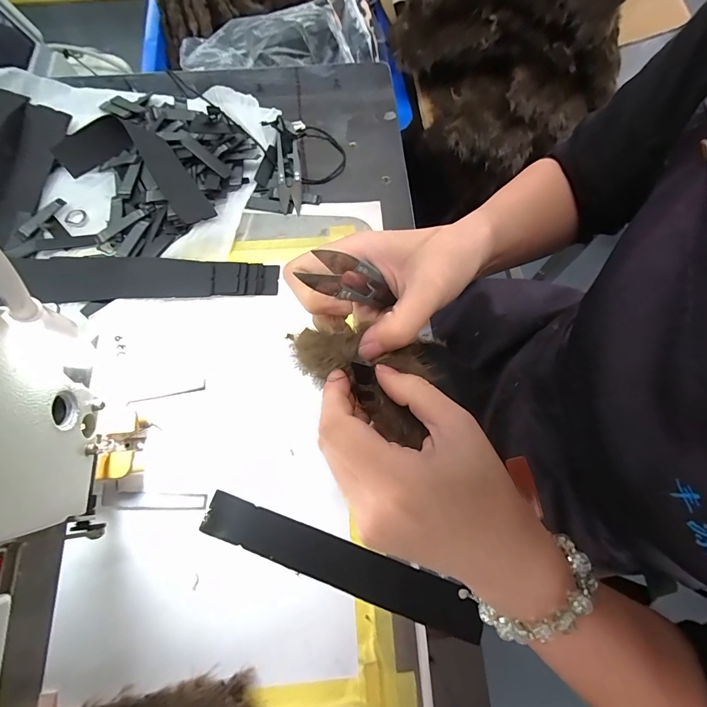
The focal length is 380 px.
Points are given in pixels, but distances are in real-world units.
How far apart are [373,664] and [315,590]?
56 mm

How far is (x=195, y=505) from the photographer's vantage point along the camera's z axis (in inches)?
10.75

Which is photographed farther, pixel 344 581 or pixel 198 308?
pixel 198 308

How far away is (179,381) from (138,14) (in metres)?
2.288

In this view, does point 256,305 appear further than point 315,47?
No

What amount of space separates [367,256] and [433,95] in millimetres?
403

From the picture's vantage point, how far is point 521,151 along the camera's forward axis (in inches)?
19.54

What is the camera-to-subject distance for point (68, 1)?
1788 millimetres

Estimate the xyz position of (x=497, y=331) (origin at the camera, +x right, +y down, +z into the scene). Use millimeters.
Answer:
(171, -26, 448)

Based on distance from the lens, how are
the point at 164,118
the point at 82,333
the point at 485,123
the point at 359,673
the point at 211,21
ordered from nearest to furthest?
the point at 359,673 < the point at 82,333 < the point at 164,118 < the point at 485,123 < the point at 211,21

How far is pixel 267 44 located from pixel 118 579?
592mm

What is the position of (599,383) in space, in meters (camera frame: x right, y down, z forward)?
(0.189, 0.023, 0.289)

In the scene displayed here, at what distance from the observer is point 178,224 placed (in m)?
0.336

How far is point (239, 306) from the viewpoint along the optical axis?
325 mm

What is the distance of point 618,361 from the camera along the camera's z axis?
262 mm

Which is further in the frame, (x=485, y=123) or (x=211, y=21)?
(x=211, y=21)

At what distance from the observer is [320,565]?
0.858ft

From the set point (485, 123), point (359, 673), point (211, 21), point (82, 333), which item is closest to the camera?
point (359, 673)

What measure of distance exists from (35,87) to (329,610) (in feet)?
1.864

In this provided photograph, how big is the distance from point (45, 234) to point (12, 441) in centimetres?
26.9

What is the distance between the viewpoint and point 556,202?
0.991ft

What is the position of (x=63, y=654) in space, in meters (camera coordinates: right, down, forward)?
(-0.189, 0.196, 0.245)

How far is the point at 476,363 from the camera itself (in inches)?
17.35
